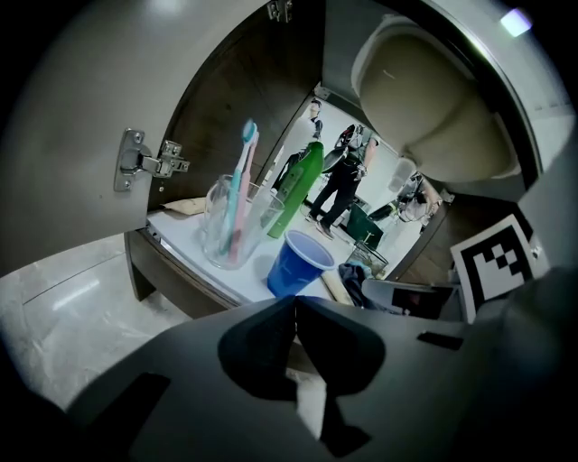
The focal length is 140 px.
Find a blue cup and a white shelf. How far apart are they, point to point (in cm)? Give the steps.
Blue cup: at (298, 263), depth ≈ 13.7 cm
White shelf: at (185, 238), depth ≈ 15.5 cm
Gap in the image plane ≈ 15.1 cm
Depth gap = 15.5 − 13.7 = 1.8 cm
Total distance = √(gap in the image plane² + depth gap²) = √(15.1² + 1.8²) = 15.2 cm
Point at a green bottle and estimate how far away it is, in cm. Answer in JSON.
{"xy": [298, 185], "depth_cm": 26.4}
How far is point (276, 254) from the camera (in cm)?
25.7
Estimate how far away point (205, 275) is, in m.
0.138
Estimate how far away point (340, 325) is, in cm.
6.2
